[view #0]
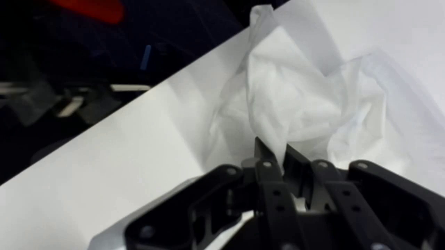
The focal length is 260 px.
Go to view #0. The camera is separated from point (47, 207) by 24.4cm.
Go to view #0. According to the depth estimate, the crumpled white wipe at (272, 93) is 15.6cm from the camera.
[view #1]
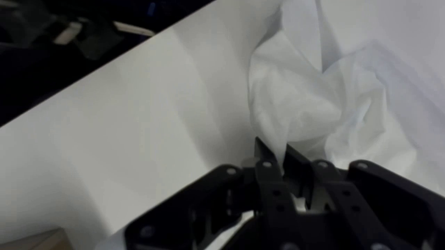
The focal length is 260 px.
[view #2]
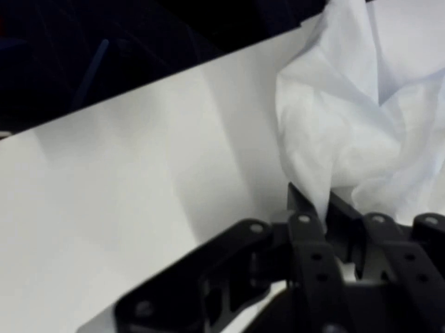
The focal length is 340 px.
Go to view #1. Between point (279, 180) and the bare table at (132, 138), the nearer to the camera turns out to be point (279, 180).
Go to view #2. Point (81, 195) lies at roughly 21.0cm from the camera.
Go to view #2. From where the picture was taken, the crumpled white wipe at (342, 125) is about 15.0cm away.
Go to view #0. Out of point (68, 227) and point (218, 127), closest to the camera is point (218, 127).
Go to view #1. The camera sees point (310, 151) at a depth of 16.2cm.
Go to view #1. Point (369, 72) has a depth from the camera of 17.5cm.
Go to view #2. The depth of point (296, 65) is 15.4cm.
